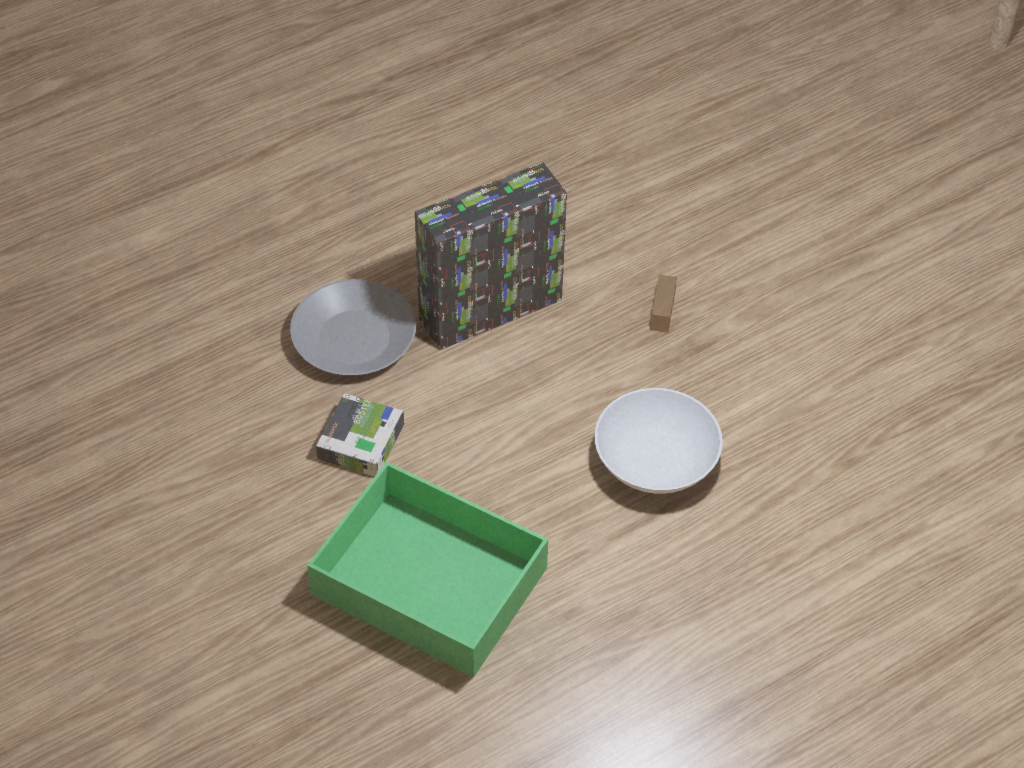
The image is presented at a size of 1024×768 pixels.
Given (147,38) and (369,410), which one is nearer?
(369,410)

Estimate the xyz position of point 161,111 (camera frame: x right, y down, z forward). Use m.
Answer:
(-0.485, -0.377, 2.703)

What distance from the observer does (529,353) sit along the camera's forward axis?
8.003 feet

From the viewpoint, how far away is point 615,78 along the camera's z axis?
9.038 ft

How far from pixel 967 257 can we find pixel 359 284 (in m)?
0.792

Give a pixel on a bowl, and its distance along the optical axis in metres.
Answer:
(658, 440), 2.352 metres

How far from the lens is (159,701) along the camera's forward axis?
212.7 cm

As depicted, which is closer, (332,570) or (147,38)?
(332,570)

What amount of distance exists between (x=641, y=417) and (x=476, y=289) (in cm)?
25.5

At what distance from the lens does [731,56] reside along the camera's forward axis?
2786 mm

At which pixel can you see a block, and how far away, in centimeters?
(663,303), 245.2 centimeters

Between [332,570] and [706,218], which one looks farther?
[706,218]

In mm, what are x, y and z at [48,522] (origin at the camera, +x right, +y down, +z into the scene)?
(-539, 161, 2272)

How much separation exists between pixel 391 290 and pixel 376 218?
0.152 metres

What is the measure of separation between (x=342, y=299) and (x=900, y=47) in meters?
0.918

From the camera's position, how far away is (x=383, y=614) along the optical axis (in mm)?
2156

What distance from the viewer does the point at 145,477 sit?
2.314 m

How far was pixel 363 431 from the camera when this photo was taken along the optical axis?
232.5 centimetres

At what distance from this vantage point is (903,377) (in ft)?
7.946
